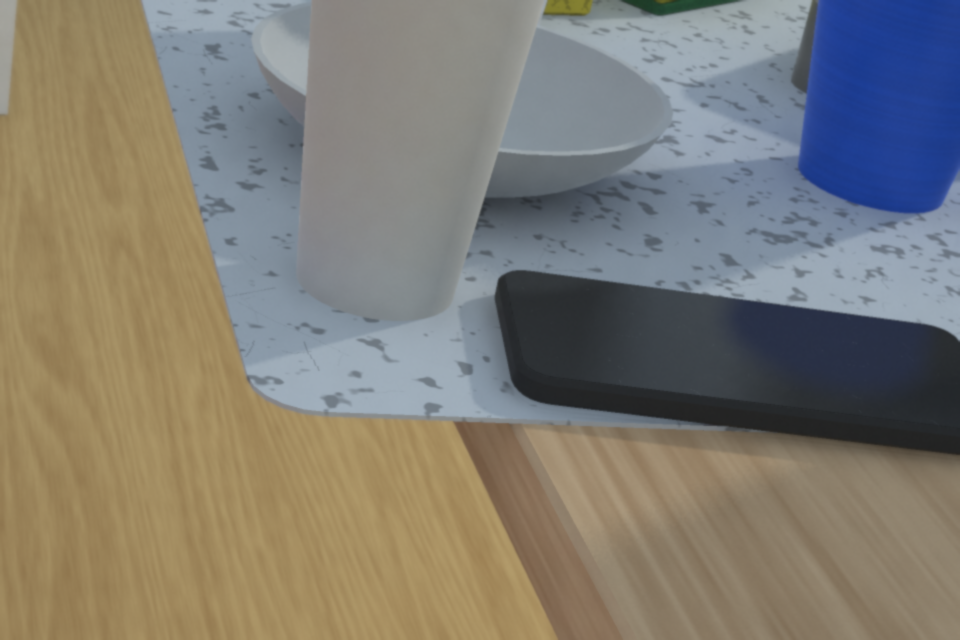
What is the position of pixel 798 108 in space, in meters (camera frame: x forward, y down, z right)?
(0.775, -0.087, 0.131)

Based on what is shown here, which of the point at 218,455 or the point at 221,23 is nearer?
the point at 221,23

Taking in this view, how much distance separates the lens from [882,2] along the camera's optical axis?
2.125ft

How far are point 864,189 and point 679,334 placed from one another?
6.84 inches

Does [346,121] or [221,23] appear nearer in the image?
[346,121]

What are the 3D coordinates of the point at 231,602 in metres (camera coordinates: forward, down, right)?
(1.753, 0.263, -0.232)

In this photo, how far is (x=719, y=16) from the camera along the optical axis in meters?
0.878

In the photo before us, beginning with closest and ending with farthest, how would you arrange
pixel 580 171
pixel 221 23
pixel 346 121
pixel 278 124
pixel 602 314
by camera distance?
pixel 346 121, pixel 602 314, pixel 580 171, pixel 278 124, pixel 221 23

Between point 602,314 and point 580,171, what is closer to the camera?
point 602,314

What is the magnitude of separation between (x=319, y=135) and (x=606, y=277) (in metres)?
0.116

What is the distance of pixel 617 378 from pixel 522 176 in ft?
0.341

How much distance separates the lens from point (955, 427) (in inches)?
20.39

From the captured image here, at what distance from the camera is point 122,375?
2093 mm

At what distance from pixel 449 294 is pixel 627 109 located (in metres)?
0.155

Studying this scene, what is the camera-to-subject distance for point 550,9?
0.825 meters

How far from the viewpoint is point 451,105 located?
497mm

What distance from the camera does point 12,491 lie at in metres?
1.849

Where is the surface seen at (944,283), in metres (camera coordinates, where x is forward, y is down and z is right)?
(0.633, -0.012, 0.156)

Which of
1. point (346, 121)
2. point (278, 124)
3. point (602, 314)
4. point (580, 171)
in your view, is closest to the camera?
point (346, 121)

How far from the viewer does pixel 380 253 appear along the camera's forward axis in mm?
518

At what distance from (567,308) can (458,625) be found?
128.2cm

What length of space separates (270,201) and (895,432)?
0.206 meters

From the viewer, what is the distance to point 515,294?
542mm
